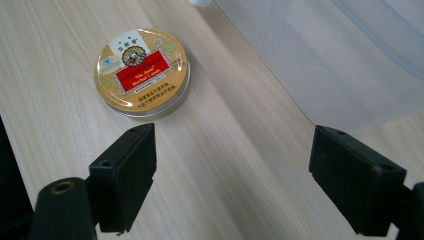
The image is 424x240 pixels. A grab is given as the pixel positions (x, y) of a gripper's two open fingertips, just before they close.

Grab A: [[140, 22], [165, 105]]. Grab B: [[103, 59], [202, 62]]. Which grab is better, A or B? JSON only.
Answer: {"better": "B", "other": "finger_hits_object"}

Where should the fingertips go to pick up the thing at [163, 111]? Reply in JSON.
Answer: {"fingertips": [[100, 111], [194, 49]]}

